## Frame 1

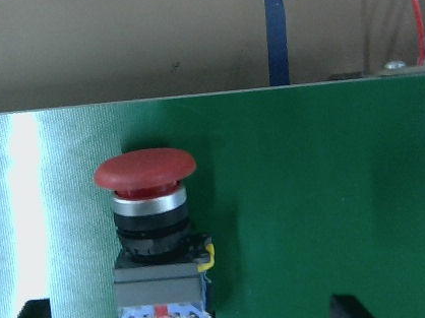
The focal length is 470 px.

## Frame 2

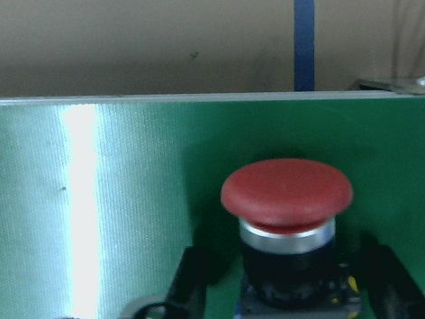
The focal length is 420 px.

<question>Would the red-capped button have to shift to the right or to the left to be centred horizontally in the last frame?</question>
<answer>Left</answer>
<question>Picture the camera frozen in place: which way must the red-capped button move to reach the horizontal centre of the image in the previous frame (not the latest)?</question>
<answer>Right</answer>
